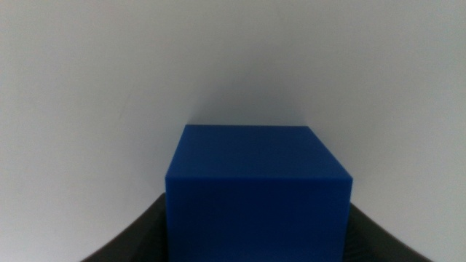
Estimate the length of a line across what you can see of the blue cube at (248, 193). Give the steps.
Actual span ≈ 5.4 cm
Edge pixels: (166, 193), (349, 193)
Span in the image = 349 - 166 = 183 px
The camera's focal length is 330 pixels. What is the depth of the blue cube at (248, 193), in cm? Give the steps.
Depth = focal length * actual span / span in the image = 330 * 5.4 / 183 = 9.7 cm
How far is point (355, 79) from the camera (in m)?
0.14
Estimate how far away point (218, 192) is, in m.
0.10
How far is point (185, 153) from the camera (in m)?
0.11
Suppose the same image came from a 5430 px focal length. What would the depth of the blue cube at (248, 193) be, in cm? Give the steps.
Depth = focal length * actual span / span in the image = 5430 * 5.4 / 183 = 160.2 cm
